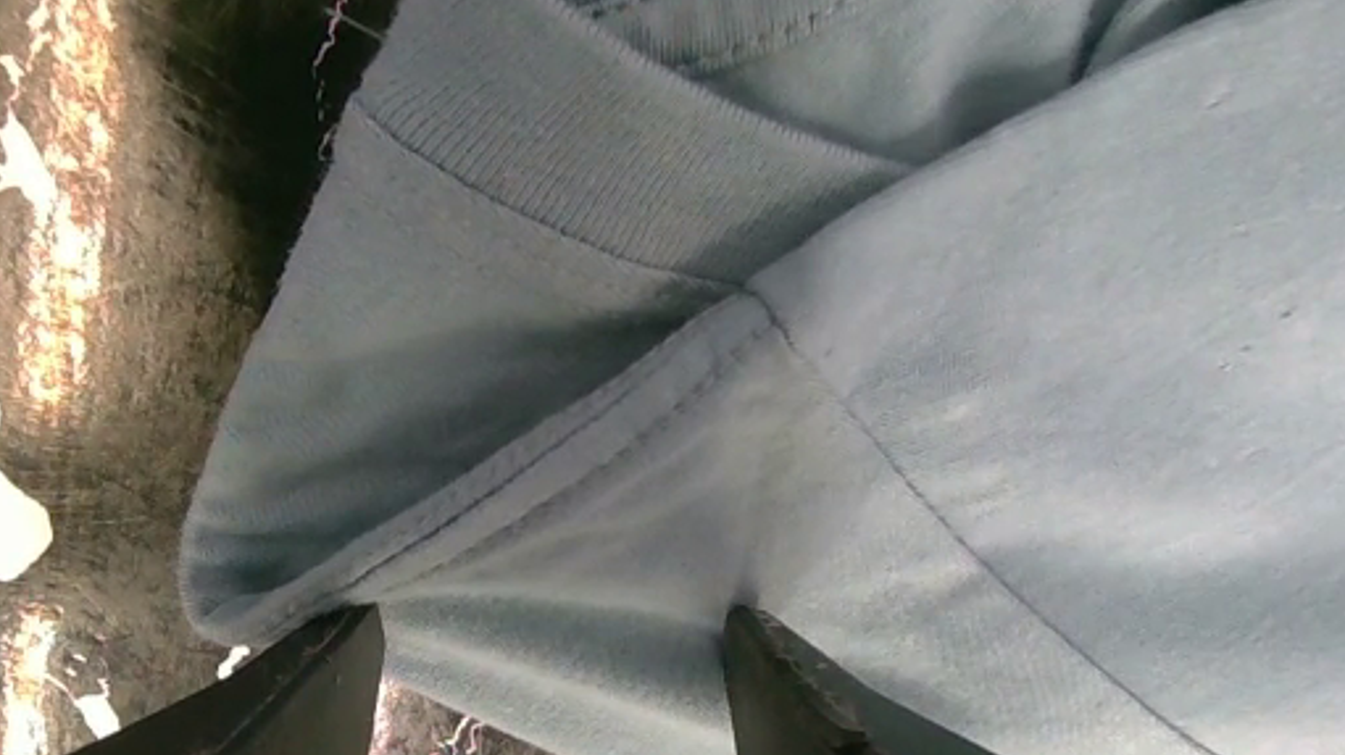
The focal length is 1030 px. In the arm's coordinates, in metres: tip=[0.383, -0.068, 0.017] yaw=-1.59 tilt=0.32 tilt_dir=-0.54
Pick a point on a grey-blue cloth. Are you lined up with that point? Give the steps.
Grey-blue cloth: at (875, 251)
Spot straight below the gripper: (546, 632)
Gap right in the image ~ 0.039 m
Gap up in the image ~ 0.057 m
Image right, in the arm's axes = (cos(yaw), sin(yaw)) = (cos(-1.59), sin(-1.59)) = (-0.019, -1.000)
Image up, in the arm's axes = (-sin(yaw), cos(yaw)) = (1.000, -0.019)
Move = gap right * image right + gap up * image up = 0.039 * (-0.019, -1.000) + 0.057 * (1.000, -0.019) = (0.056, -0.040) m
Target = tip + move = (0.383, -0.068) + (0.056, -0.040) = (0.439, -0.108) m
Length of the move = sqrt(0.056**2 + (-0.040)**2) = 0.069 m
Lined up (within 0.02 m)? 0.069 >= 0.02, so no
